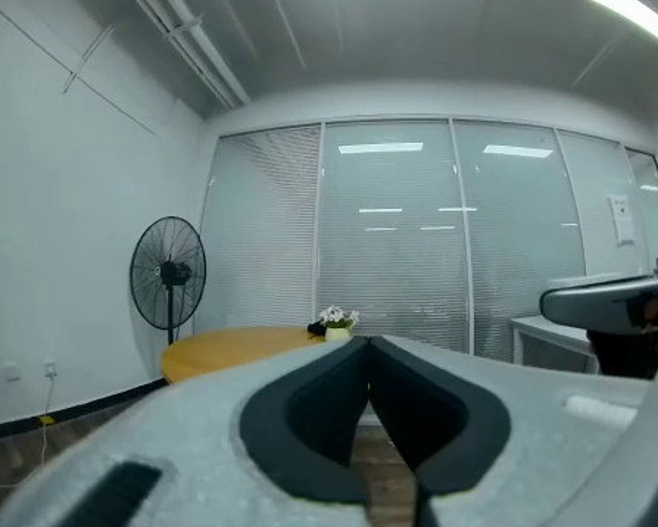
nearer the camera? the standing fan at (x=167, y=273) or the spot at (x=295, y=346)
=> The spot at (x=295, y=346) is closest.
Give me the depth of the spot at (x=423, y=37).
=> I'd say 1.53 m.
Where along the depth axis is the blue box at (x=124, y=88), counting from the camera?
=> I can't tell, because I don't see any blue box.
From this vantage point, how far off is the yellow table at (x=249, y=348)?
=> 1.00 m, roughly.
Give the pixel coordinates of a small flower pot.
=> (x=336, y=323)
